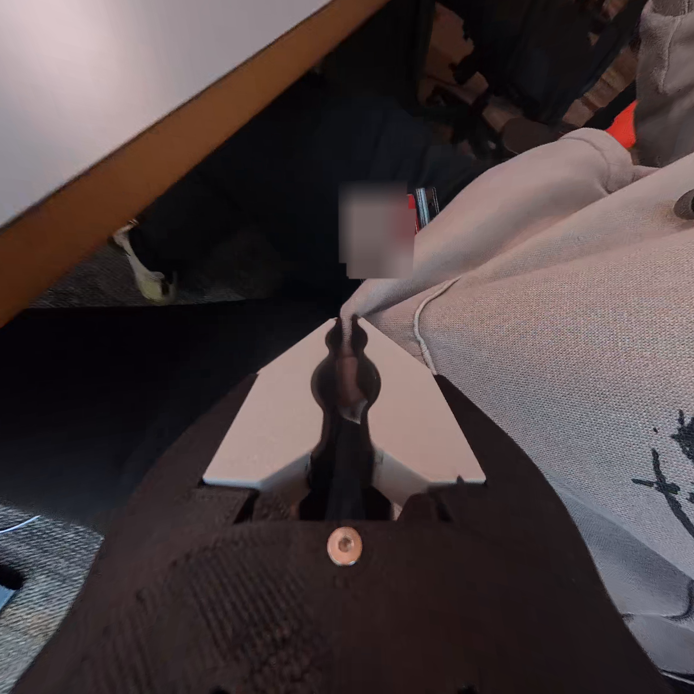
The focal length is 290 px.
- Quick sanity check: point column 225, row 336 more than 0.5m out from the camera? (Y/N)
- N.
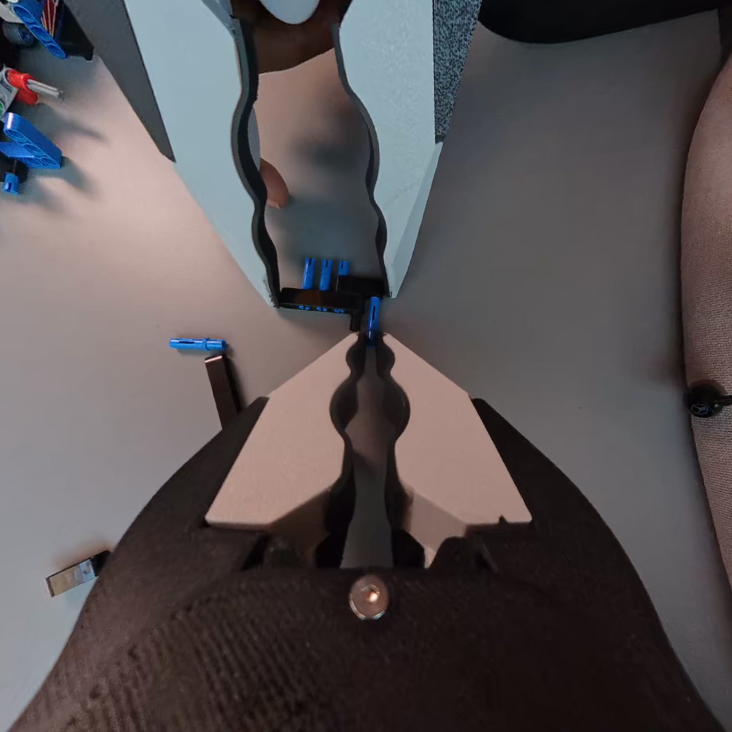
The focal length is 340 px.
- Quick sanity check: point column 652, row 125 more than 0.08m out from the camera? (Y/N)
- Y.
